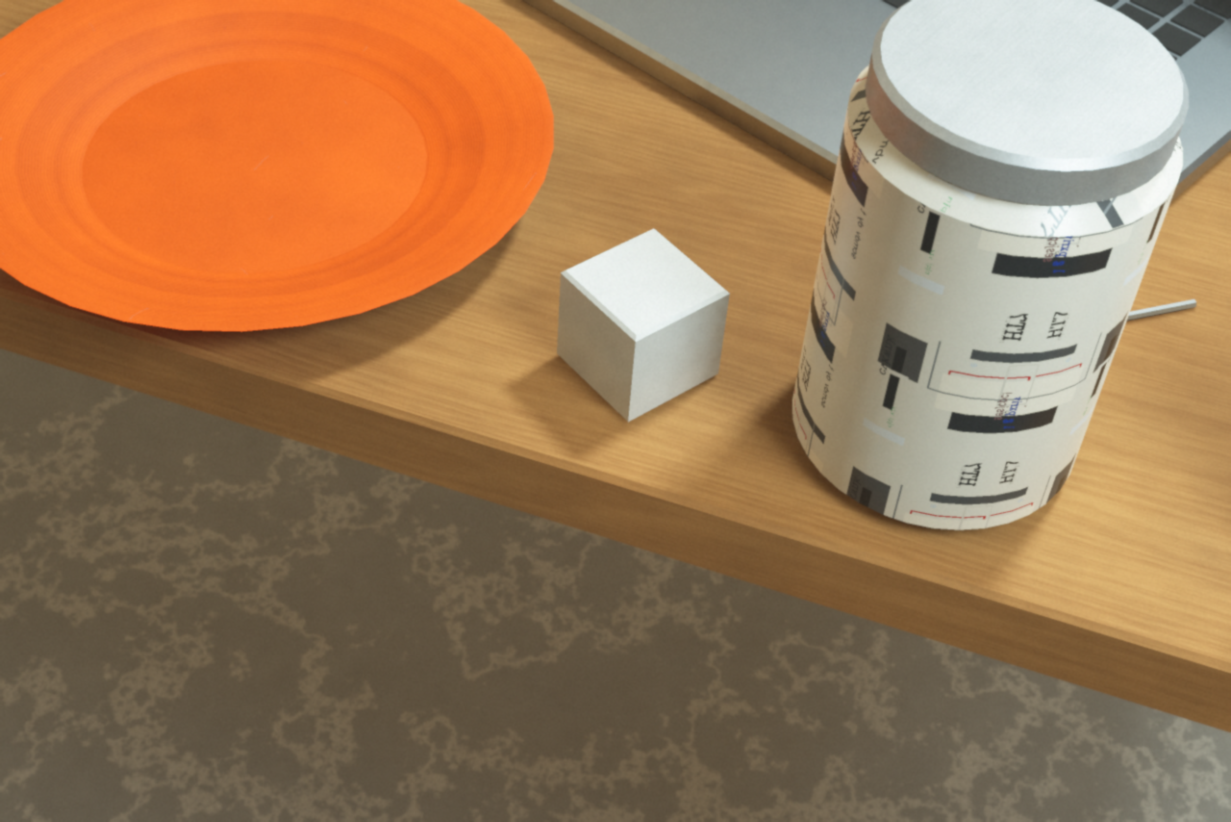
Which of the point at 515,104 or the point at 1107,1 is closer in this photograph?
the point at 515,104

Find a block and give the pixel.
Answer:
[640,323]

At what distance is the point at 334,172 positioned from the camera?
62.5 cm

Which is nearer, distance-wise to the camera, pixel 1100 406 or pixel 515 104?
pixel 1100 406

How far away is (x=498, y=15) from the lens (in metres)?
0.706

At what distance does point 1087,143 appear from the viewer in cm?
43.5

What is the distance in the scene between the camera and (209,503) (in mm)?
1680

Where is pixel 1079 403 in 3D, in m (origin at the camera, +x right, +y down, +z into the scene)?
(0.132, -0.002, 0.500)

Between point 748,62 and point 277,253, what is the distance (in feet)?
0.658

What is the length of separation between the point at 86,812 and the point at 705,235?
1026 millimetres

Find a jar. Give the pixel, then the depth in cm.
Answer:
[983,252], 44.7 cm

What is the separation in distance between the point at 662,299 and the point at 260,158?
176 millimetres

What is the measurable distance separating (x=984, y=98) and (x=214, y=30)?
1.119 feet

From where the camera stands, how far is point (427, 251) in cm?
58.3

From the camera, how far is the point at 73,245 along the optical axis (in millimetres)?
581

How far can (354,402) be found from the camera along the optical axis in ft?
1.822

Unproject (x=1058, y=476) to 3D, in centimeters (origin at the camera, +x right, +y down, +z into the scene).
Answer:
(13.3, 2.0, 52.6)

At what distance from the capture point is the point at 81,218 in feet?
1.959

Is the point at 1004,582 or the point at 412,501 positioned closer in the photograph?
the point at 1004,582
